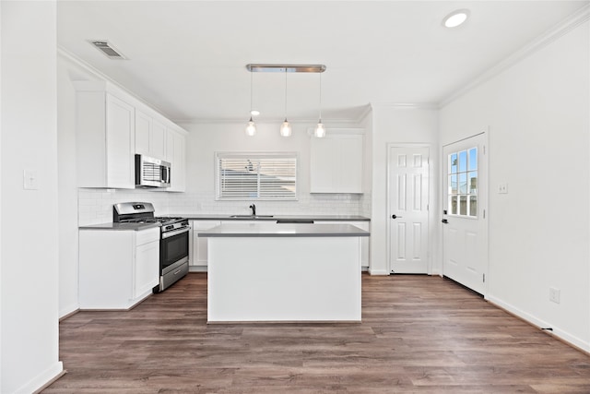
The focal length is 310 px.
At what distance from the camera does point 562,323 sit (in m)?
2.60

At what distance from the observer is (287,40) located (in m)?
2.83

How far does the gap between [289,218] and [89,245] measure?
9.13 ft

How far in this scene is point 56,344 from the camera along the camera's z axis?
2057 mm

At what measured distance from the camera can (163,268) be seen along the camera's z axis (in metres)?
4.02

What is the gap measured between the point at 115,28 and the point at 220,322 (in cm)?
280

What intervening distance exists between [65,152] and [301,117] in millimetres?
3526

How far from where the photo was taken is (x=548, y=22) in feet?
8.43

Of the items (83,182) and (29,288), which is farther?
(83,182)

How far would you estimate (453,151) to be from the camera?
4.40 m

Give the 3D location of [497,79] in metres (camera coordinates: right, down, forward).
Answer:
(2.26, -1.31, 3.43)

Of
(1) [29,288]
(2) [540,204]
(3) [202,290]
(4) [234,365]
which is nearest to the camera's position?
(1) [29,288]

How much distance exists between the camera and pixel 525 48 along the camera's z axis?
296 cm

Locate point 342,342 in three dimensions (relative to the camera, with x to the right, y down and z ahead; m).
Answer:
(0.40, 1.22, 2.56)

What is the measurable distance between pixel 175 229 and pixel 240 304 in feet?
6.43

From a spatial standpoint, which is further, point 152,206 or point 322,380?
point 152,206

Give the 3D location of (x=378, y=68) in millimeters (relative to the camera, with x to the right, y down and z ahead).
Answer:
(940, -1444, 3455)

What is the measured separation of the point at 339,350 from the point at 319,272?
0.73m

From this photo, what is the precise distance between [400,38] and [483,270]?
283 cm

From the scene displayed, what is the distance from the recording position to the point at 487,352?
7.90 feet

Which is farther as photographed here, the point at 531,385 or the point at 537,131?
the point at 537,131

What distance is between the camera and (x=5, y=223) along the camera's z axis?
5.51 ft

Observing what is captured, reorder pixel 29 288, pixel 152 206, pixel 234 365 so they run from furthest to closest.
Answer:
pixel 152 206 → pixel 234 365 → pixel 29 288
